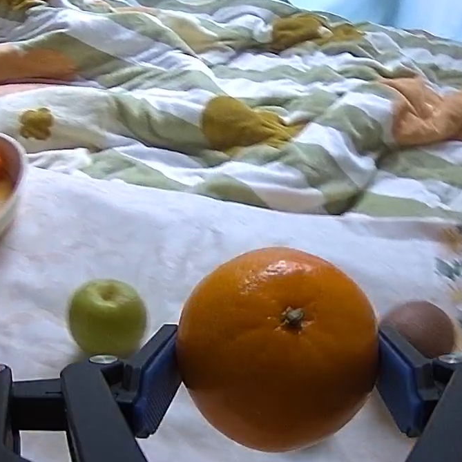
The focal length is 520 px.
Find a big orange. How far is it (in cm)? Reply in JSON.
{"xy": [276, 338], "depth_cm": 11.1}
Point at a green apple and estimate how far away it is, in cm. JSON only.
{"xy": [108, 317], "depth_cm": 28.5}
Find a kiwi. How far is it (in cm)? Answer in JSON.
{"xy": [422, 323], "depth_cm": 29.3}
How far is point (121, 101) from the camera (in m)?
0.815
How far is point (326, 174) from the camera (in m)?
0.680
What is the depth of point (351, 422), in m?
0.282
